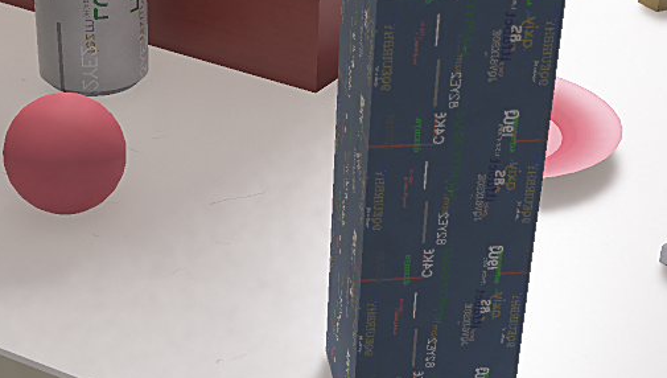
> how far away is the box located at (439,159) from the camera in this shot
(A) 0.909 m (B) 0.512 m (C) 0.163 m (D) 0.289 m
(B)
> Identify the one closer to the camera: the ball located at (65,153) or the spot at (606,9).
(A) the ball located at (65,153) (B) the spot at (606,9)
(A)
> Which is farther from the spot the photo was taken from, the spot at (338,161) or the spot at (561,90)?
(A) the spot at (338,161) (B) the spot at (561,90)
(B)
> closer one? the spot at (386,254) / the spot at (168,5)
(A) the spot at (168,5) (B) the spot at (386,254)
(B)
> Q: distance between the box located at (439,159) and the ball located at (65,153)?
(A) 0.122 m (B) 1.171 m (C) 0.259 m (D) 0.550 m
(C)
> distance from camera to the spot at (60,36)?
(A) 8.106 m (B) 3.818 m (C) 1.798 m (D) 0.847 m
(D)
